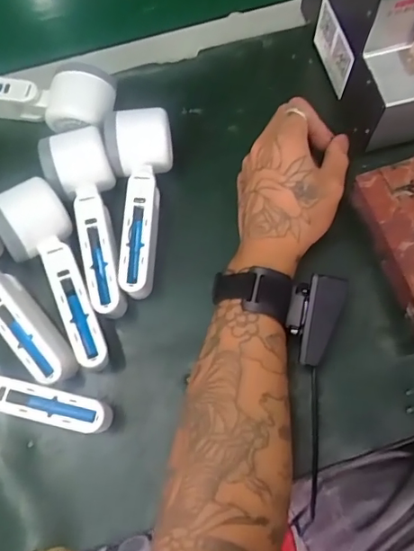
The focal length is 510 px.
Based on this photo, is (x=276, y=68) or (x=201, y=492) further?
(x=276, y=68)

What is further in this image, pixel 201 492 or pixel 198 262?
pixel 198 262

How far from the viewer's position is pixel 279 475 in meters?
0.346

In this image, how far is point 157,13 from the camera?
82.4 centimetres

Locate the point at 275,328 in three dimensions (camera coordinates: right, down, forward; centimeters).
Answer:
(5.0, 3.8, 37.3)

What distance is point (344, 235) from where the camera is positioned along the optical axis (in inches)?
17.69

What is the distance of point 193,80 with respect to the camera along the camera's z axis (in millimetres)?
486

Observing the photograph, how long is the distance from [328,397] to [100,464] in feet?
0.596

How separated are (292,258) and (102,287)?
151 millimetres

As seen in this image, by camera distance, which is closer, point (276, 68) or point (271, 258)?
point (271, 258)

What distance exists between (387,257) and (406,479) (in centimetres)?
23.9

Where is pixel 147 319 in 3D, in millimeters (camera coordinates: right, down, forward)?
(-50, 36, 435)

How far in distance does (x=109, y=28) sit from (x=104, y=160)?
0.531m

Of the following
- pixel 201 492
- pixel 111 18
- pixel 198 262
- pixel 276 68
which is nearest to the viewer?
pixel 201 492

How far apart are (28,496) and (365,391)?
0.873ft

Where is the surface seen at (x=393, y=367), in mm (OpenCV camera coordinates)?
(150, 73, 415)

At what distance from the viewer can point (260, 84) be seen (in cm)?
48.8

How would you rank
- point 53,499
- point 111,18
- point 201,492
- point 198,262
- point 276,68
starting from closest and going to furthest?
point 201,492, point 53,499, point 198,262, point 276,68, point 111,18

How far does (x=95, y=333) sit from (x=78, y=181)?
0.430 feet

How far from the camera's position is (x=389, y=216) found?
0.408 metres

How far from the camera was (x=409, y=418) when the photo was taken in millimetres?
401

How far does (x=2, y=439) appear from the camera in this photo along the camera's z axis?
0.415 m

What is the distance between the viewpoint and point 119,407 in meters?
0.417
